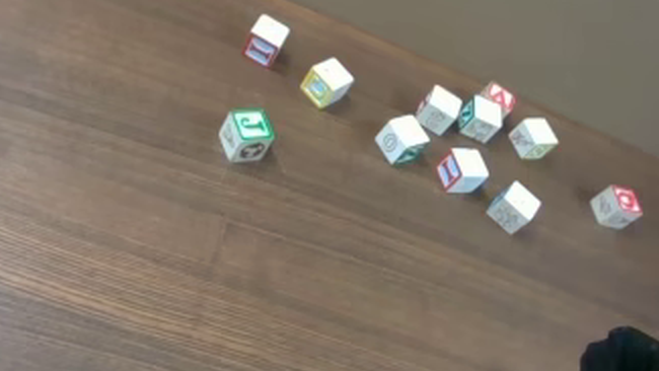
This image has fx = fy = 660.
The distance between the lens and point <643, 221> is 70.7 cm.
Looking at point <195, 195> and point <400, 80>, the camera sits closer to point <195, 195>.
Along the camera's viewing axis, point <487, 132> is 65.0 cm out.
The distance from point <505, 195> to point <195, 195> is 27.4 cm.
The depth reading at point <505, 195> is 59.1 cm.
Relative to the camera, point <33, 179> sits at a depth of 43.8 cm.
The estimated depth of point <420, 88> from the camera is 67.3 cm.
